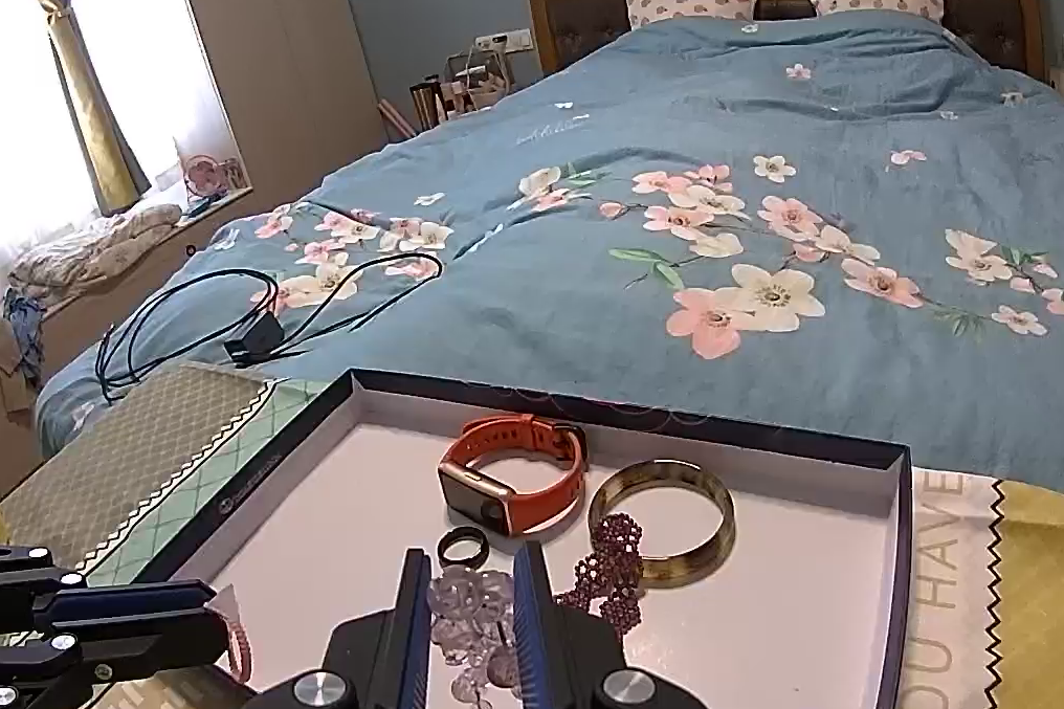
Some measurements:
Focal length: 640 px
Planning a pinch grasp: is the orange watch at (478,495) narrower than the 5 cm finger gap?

No.

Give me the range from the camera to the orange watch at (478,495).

Roughly 27.8 cm.

